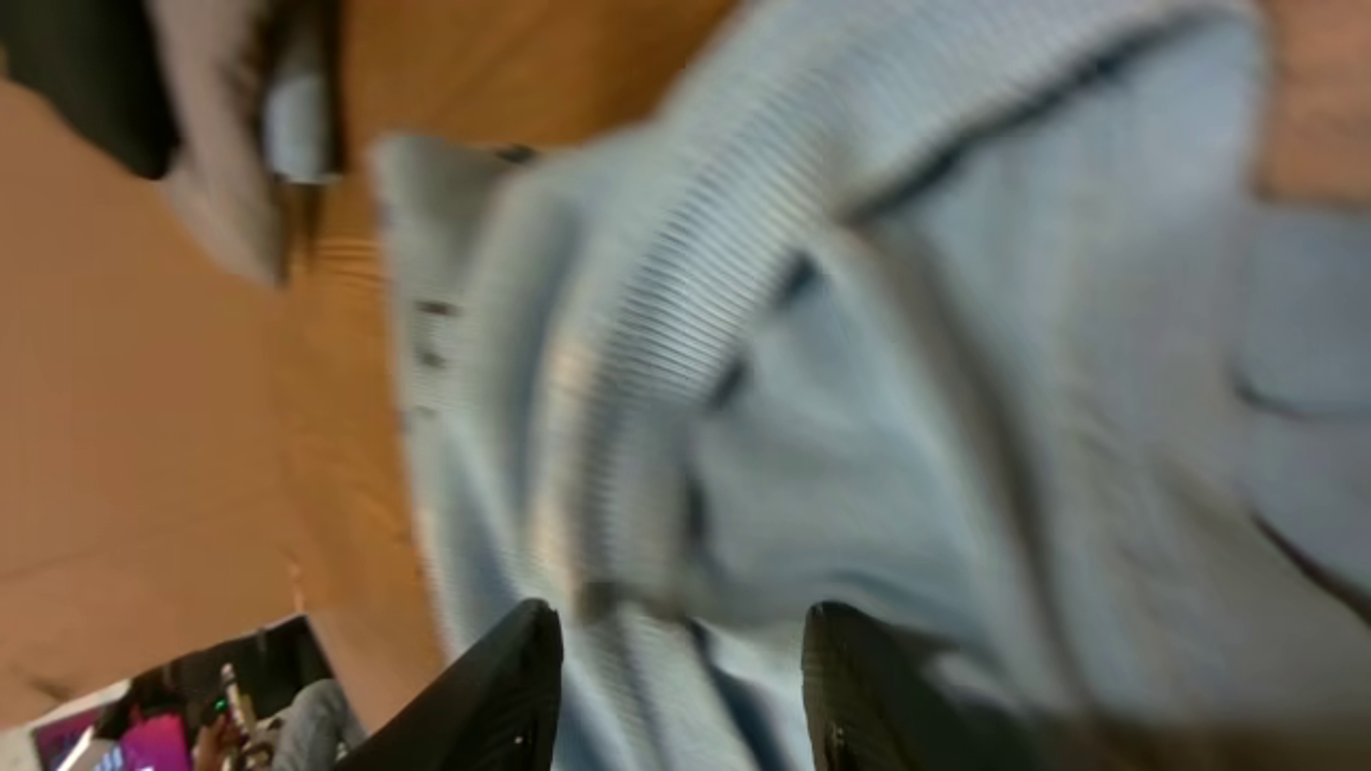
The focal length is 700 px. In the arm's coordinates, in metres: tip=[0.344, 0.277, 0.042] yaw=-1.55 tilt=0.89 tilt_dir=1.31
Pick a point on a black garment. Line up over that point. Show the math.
Black garment: pixel (78, 41)
Going straight down, the gripper lands at: (758, 600)
Offset right in the image ≈ -0.416 m
Offset up in the image ≈ 0.146 m
Image right, in the arm's axes = (cos(yaw), sin(yaw)) = (cos(-1.55), sin(-1.55)) = (0.021, -1.000)
Image up, in the arm's axes = (-sin(yaw), cos(yaw)) = (1.000, 0.021)
Move = offset right · image right + offset up · image up = -0.416 · (0.021, -1.000) + 0.146 · (1.000, 0.021) = (0.137, 0.419) m
Goal = tip + move = (0.344, 0.277) + (0.137, 0.419) = (0.481, 0.696) m
Length of the move = √(0.137² + 0.419²) = 0.441 m
Lined up already (within 0.02 m)? 0.441 ≥ 0.02, so no
